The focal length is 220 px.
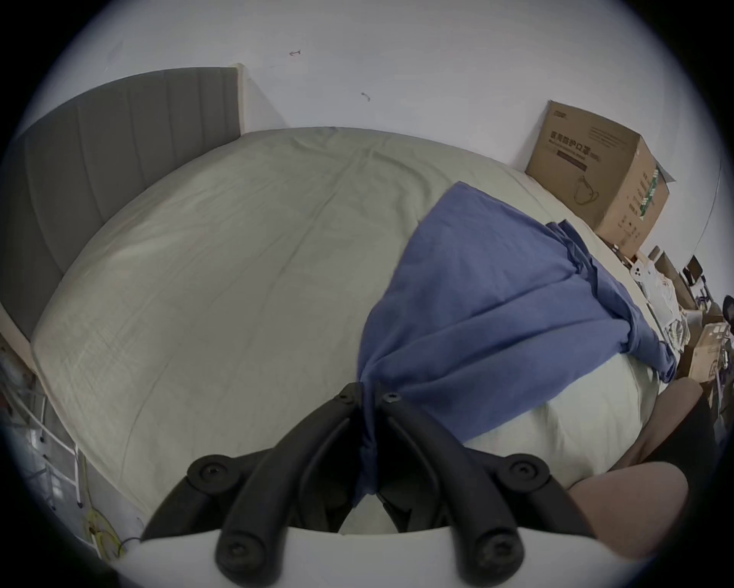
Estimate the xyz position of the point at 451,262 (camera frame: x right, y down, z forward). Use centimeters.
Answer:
(8.2, -3.1, 20.1)

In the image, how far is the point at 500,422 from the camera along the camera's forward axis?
10.7 cm

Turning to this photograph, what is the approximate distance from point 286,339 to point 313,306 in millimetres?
32

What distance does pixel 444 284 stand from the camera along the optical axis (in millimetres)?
179

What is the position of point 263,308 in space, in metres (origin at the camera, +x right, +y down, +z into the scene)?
(-0.075, 0.010, 0.146)

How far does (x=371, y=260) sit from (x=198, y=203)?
0.949 ft

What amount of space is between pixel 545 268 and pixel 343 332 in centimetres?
27.3

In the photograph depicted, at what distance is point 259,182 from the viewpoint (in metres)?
0.299

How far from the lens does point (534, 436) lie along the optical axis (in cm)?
10.2

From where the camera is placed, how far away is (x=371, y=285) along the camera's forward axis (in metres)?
0.173

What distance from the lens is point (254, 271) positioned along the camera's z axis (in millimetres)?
169

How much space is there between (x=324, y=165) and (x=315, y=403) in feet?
1.320

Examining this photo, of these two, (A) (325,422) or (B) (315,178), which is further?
(B) (315,178)

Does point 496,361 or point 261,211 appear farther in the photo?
point 261,211

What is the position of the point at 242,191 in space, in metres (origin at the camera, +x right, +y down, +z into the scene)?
(-0.191, -0.158, 0.274)

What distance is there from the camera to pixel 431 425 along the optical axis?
6.7 cm

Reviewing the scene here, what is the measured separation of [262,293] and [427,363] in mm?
130

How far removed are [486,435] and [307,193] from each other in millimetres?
325

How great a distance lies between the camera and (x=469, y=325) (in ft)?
0.483

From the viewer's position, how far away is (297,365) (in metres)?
0.123

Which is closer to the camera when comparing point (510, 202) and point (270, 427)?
point (270, 427)

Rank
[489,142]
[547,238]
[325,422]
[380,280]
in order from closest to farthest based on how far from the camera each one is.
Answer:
1. [325,422]
2. [380,280]
3. [547,238]
4. [489,142]

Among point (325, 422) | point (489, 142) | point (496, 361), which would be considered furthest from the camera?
point (489, 142)
